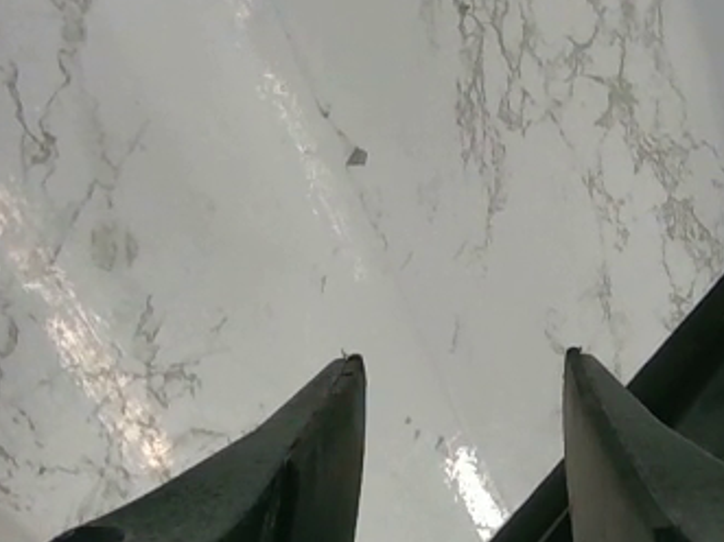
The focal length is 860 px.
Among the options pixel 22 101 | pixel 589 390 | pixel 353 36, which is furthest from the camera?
pixel 353 36

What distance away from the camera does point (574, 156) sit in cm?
35.1

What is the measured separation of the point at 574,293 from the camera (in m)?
0.353

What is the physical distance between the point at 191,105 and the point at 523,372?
0.166 m

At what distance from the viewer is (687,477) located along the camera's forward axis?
8.6cm

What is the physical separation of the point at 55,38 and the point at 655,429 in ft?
0.605

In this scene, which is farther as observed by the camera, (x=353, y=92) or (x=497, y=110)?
(x=497, y=110)

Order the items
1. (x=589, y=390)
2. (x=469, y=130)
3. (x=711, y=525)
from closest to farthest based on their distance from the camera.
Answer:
1. (x=711, y=525)
2. (x=589, y=390)
3. (x=469, y=130)

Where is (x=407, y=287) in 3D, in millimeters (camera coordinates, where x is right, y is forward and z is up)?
(16, 298, -6)

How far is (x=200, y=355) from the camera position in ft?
0.824

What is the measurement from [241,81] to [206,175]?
30 millimetres

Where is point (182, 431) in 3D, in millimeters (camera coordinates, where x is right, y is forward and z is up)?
(-49, 248, -45)

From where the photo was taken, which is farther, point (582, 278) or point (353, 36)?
point (582, 278)

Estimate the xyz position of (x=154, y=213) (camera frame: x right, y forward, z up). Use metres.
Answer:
(-0.056, 0.242, 0.016)

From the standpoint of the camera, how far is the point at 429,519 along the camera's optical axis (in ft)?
1.002

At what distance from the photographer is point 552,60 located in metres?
0.342

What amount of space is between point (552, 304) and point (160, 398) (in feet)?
0.550

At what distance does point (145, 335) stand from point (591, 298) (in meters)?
0.197

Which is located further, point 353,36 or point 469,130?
point 469,130

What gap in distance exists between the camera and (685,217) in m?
0.405

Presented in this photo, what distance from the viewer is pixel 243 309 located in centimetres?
25.9

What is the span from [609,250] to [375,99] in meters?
0.140

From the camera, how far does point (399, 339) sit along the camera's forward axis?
295mm
